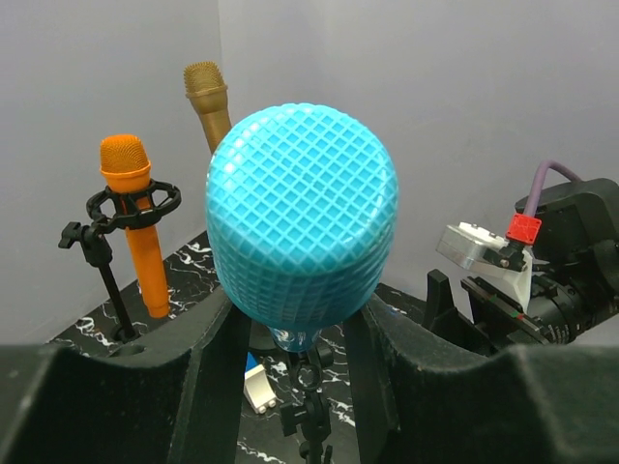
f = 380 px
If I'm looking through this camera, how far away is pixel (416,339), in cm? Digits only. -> 7.8
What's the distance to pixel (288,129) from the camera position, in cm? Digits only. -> 7.2
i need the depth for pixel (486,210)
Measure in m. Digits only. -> 0.574
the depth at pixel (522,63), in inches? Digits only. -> 17.6
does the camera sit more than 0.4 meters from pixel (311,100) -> yes
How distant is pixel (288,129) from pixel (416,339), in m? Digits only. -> 0.050
